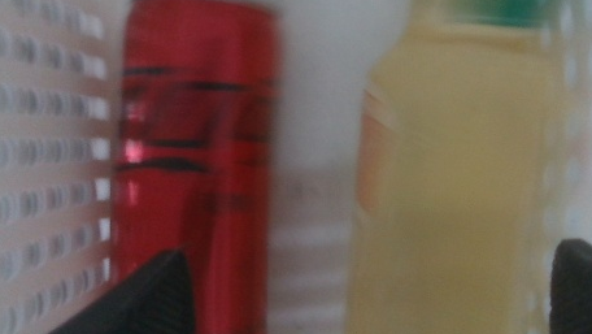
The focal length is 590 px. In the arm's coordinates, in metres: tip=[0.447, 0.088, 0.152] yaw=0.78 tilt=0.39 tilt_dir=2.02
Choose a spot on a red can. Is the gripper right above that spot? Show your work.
Red can: pixel (195, 165)
Where the gripper would land: (325, 219)
Gap right in the picture ≈ -0.045 m
Gap up in the picture ≈ 0.024 m
Picture right, in the arm's axes = (cos(yaw), sin(yaw)) = (cos(0.78), sin(0.78)) = (0.711, 0.703)
Picture up, in the arm's axes = (-sin(yaw), cos(yaw)) = (-0.703, 0.711)
Move = gap right · picture right + gap up · picture up = -0.045 · (0.711, 0.703) + 0.024 · (-0.703, 0.711) = (-0.049, -0.015) m
New position = tip + move = (0.447, 0.088) + (-0.049, -0.015) = (0.398, 0.073) m
Length of the move = √((-0.049)² + (-0.015)²) = 0.051 m
Lined up (within 0.02 m)? 0.051 ≥ 0.02, so no
